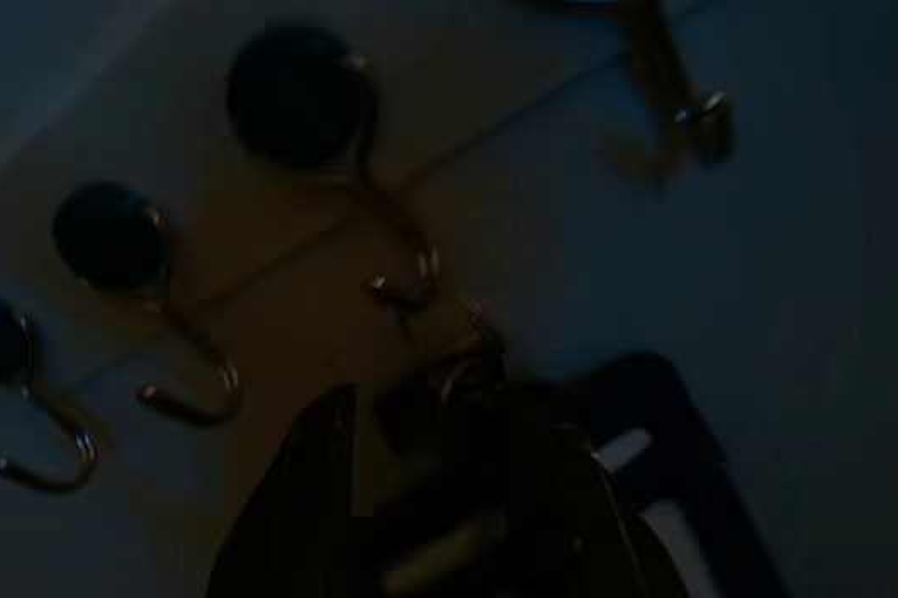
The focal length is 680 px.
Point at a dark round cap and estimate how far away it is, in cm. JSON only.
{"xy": [296, 97], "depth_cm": 9.4}
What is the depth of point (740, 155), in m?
0.092
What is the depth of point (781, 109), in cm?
8.8
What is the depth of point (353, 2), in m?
0.088
